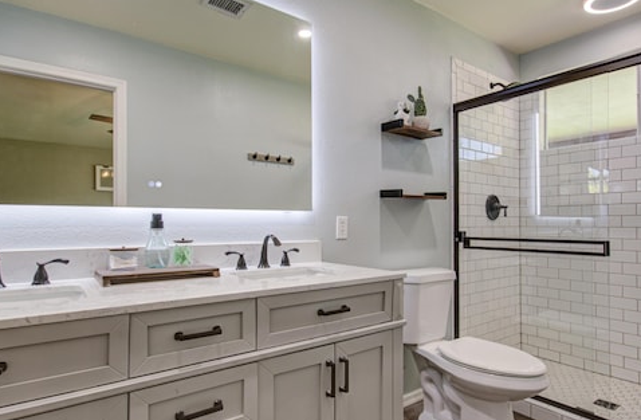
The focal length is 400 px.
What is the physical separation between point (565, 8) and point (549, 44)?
1.74ft

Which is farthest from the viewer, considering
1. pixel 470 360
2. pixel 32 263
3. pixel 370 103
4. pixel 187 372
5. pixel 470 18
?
pixel 470 18

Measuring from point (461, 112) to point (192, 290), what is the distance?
222 centimetres

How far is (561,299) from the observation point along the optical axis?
8.64 feet

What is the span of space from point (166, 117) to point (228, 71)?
368 millimetres

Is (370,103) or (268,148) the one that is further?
(370,103)

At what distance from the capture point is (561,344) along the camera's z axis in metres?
2.64

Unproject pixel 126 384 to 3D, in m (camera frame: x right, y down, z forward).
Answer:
(-0.47, 0.42, 0.99)

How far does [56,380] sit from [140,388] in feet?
0.59

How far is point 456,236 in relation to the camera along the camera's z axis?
270cm

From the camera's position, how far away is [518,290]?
9.57 feet

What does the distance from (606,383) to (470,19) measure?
257cm

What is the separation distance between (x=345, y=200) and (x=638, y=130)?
2.10 m

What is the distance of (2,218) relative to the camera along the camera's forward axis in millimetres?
1376

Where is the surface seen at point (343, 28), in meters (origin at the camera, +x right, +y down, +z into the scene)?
(0.13, -0.99, 2.18)

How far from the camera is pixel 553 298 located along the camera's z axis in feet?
8.81

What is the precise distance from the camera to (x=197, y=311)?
3.65ft

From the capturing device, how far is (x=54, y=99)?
1458 mm

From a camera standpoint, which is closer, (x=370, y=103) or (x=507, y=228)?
(x=370, y=103)

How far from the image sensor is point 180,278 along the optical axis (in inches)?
56.7

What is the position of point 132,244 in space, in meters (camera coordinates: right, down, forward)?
(-0.73, 0.13, 1.58)

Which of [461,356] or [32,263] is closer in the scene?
[32,263]

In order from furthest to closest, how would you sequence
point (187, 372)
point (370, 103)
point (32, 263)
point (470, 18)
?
1. point (470, 18)
2. point (370, 103)
3. point (32, 263)
4. point (187, 372)
